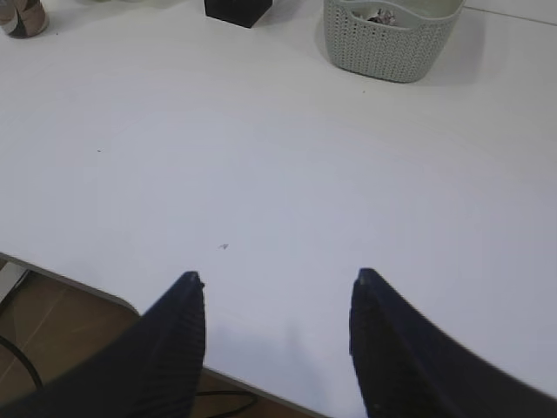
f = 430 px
**how far left-right is the basket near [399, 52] relative to the hand
[A] right 15cm
[B] left 15cm**
A

**What forward advance puts the fingertips level with the basket?
[A] 40cm
[B] 20cm**
A

